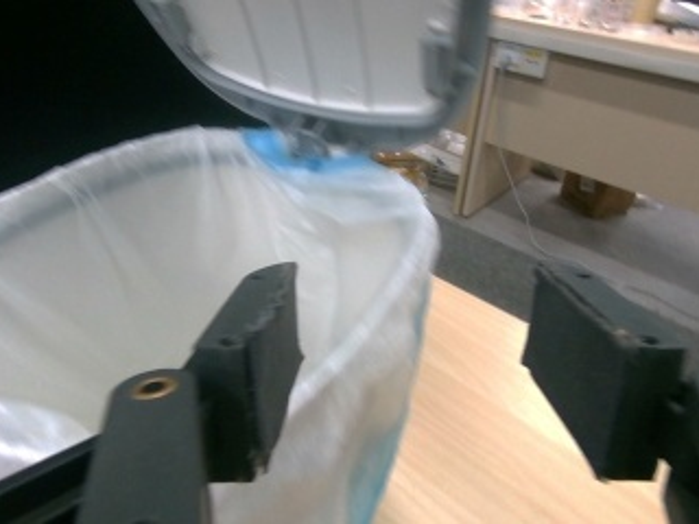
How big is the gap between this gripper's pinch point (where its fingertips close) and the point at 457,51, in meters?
0.124

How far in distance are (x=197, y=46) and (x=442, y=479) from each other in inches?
13.48

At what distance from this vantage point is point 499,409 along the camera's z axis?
412 millimetres

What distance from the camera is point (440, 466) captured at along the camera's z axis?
37.1cm

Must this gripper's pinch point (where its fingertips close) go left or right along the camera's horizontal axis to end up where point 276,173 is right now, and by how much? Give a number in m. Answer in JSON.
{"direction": "left", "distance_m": 0.057}

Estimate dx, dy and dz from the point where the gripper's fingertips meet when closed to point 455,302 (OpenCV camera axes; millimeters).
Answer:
(103, 38, 407)

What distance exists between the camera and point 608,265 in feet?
5.128

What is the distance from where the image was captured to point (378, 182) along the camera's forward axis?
0.253 m

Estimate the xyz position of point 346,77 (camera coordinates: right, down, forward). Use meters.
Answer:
(-0.001, -0.093, 0.239)

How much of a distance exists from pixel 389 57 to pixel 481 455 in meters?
0.310

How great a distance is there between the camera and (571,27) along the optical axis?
1306 millimetres

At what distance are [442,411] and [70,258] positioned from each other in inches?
12.02

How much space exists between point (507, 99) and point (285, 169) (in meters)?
1.428

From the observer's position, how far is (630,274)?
1.529m

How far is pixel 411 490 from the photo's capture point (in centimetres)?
35.6

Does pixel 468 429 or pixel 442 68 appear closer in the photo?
pixel 442 68

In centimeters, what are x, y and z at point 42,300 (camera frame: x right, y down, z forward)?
(-15.5, 1.9, 24.6)

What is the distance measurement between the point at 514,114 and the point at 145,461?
1.649m

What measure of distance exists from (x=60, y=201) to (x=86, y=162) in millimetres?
25

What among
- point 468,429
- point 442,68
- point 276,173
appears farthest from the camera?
point 468,429

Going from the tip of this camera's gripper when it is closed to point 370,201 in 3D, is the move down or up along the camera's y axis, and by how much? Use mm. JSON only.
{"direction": "up", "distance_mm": 39}

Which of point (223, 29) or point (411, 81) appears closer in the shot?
point (411, 81)

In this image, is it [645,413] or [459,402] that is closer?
[645,413]

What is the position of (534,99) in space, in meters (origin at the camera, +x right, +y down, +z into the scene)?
(0.576, -0.507, 1.450)

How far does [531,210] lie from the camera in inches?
72.13

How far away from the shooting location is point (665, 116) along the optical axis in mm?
1217

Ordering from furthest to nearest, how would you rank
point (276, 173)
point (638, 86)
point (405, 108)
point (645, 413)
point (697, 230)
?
point (697, 230)
point (638, 86)
point (276, 173)
point (405, 108)
point (645, 413)
